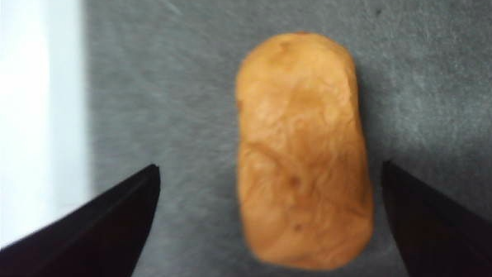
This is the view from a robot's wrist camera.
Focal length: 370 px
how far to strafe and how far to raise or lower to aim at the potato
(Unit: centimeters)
right: 0.9 cm, up: 0.7 cm
